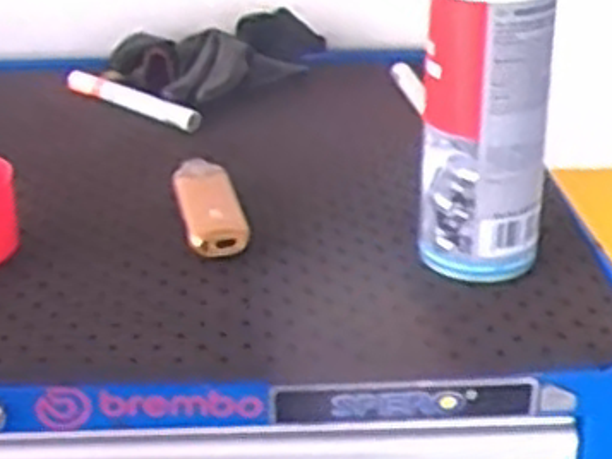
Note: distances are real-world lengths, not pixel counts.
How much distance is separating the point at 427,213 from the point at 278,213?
10.4cm

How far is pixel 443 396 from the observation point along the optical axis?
554mm

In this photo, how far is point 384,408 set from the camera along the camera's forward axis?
0.56m

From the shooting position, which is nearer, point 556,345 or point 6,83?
point 556,345

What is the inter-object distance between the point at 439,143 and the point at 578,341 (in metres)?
0.12

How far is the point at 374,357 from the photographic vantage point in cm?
55.6

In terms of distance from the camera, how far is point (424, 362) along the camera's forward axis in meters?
0.55

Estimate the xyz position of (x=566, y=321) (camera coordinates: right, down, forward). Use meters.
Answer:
(0.134, 0.047, 0.574)

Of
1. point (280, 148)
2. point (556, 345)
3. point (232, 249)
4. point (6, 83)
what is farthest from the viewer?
point (6, 83)

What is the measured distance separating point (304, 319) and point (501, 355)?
102 millimetres

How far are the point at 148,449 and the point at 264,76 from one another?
0.37 metres

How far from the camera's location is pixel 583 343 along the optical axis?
557 mm

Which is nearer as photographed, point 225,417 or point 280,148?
point 225,417

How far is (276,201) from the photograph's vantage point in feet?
2.27

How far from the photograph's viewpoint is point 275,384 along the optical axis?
0.55 m

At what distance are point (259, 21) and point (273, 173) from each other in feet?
0.67

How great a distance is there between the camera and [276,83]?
33.82 inches

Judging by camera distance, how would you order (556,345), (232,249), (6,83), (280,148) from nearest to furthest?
(556,345) < (232,249) < (280,148) < (6,83)

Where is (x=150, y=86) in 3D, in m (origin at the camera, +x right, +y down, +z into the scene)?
(-0.127, -0.116, 0.875)

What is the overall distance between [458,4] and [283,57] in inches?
14.67

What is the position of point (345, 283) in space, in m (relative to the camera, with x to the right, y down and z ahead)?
(0.022, 0.030, 0.613)

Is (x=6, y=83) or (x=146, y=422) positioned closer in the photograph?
(x=146, y=422)

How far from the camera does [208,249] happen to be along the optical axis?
62.8 centimetres
